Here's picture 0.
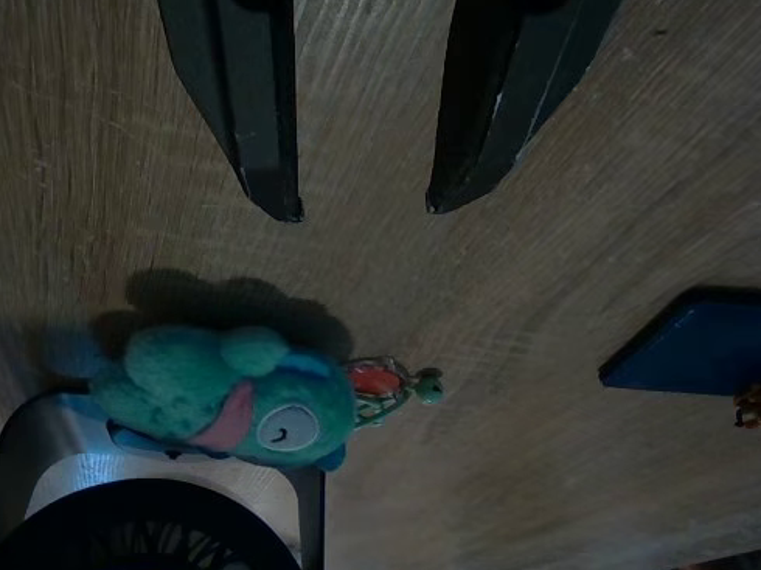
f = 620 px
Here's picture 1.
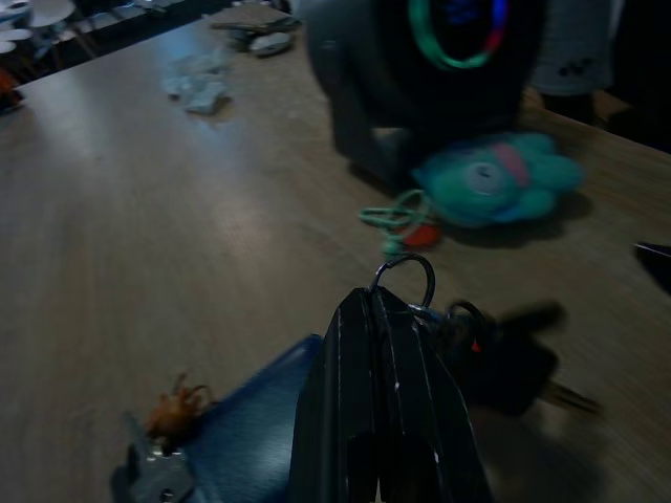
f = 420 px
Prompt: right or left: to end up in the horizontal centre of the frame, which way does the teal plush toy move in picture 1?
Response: left

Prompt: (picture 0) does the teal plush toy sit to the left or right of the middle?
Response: left

